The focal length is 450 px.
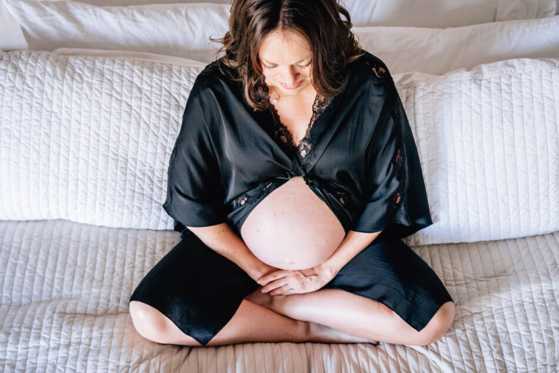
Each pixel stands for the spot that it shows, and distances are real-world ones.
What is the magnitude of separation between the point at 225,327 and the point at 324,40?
2.31ft

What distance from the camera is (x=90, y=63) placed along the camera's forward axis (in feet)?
4.38

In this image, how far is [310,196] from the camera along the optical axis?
111 centimetres

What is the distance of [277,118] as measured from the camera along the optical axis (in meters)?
1.08

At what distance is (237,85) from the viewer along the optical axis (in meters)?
1.06

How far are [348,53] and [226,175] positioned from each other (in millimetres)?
429

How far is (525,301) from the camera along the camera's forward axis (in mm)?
1187

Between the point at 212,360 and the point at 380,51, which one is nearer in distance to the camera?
the point at 212,360

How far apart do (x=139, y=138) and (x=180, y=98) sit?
0.56 ft

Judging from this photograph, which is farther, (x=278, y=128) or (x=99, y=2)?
(x=99, y=2)

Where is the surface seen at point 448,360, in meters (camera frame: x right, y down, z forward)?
(0.41, 0.43, 1.10)

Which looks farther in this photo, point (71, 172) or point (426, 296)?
point (71, 172)

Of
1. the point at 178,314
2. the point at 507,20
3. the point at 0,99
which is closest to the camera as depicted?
the point at 178,314

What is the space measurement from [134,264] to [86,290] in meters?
0.14

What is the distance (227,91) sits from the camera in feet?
3.47

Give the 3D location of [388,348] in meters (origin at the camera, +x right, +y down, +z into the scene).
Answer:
(0.27, 0.41, 1.14)

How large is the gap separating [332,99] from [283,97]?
4.8 inches

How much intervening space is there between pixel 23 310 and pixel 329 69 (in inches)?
38.0

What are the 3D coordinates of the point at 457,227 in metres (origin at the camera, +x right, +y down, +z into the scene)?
(0.52, 0.12, 1.32)

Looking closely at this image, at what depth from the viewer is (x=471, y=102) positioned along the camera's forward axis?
128 cm

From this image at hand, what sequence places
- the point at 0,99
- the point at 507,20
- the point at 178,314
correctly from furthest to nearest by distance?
the point at 507,20, the point at 0,99, the point at 178,314

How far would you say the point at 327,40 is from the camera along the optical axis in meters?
0.91

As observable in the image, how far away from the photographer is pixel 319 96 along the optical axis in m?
1.06
